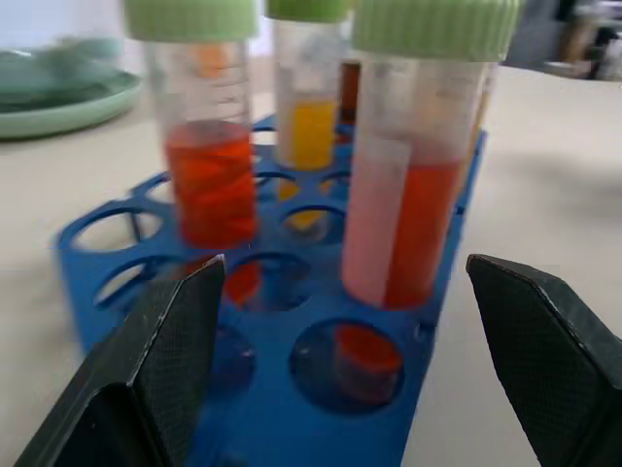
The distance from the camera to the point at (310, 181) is 6.8in.
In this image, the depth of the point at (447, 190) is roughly 3.8in.
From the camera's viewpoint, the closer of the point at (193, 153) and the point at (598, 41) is the point at (193, 153).
